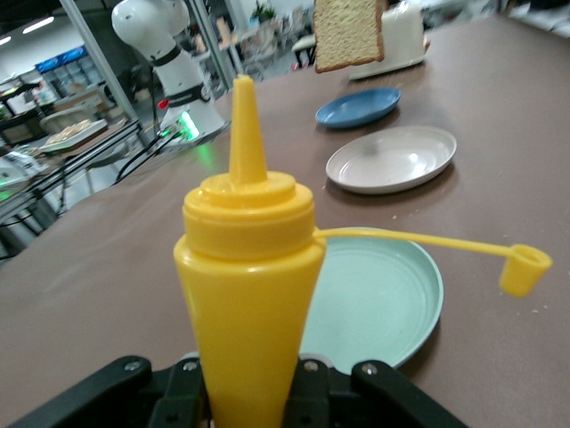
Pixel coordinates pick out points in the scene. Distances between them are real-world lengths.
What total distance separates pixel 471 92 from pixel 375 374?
0.782 metres

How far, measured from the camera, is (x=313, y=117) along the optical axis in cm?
91.2

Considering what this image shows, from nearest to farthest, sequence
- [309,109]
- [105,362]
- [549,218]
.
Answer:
[549,218]
[105,362]
[309,109]

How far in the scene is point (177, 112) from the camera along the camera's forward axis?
1.046 meters

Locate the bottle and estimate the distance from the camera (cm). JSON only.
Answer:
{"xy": [249, 285], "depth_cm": 8.4}

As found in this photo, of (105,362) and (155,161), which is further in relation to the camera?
(155,161)

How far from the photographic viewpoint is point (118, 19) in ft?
2.808

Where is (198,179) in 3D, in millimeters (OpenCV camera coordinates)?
(-203, -81, 783)

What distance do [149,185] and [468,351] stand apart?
78.6 centimetres

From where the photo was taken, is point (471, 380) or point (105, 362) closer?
point (471, 380)

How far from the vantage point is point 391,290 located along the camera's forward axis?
339 mm

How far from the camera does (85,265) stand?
59.8cm

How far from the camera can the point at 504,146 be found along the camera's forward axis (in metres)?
0.508

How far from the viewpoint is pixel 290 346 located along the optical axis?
0.320 ft

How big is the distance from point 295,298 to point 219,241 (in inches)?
0.97

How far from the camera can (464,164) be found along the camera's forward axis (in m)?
0.499

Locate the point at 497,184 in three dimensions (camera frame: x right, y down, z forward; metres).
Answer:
(0.269, -0.040, 0.438)
